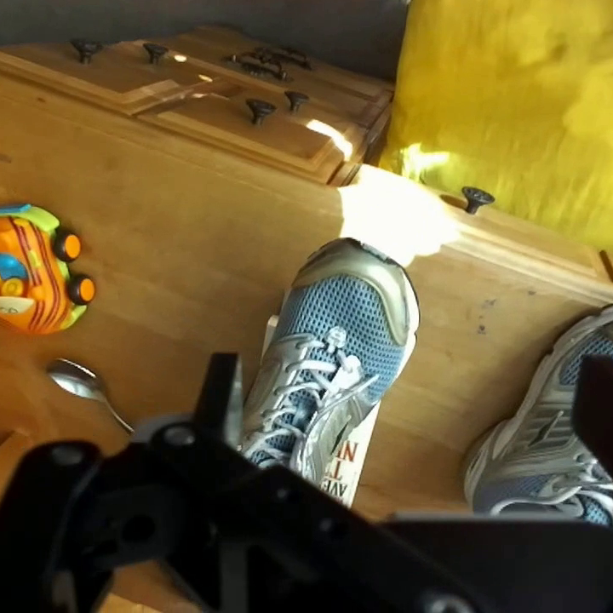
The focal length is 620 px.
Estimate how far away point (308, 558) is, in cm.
7.9
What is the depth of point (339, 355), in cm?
43.7
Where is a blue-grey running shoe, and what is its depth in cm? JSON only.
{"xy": [335, 340], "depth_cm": 43.6}
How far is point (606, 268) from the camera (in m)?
0.533
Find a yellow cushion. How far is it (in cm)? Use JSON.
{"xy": [590, 128], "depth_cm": 62.0}
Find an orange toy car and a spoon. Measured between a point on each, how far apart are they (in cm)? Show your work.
Orange toy car: at (32, 272), depth ≈ 54.6 cm
Spoon: at (77, 378), depth ≈ 63.2 cm
Offset in the image plane ≈ 10.2 cm
Depth offset = 63.2 − 54.6 = 8.6 cm
Straight-line distance = √(offset in the image plane² + depth offset²) = √(10.2² + 8.6²) = 13.3 cm
